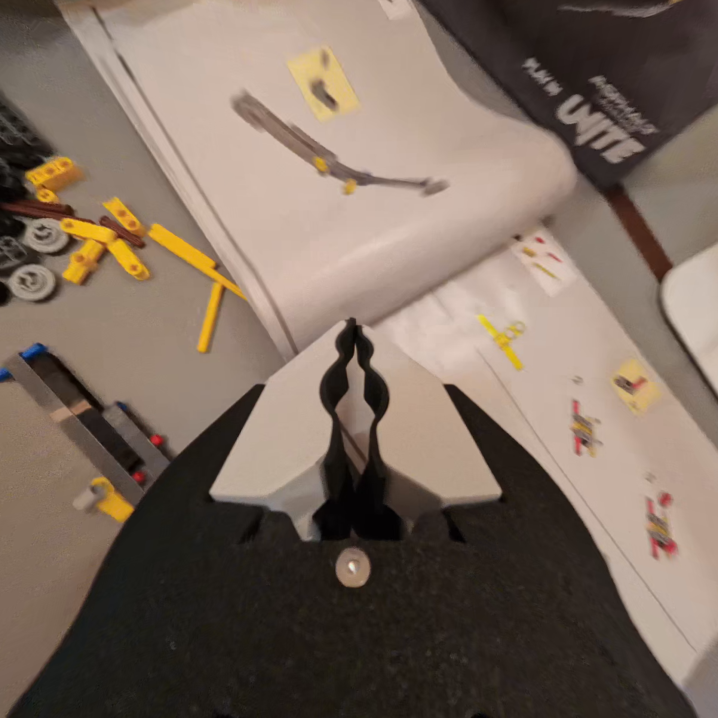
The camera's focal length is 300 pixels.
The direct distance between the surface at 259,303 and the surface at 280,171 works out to 87 mm.
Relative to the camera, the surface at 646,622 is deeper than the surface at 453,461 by 95 mm.
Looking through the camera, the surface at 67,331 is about 155 mm away.
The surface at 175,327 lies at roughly 163 mm from the camera.
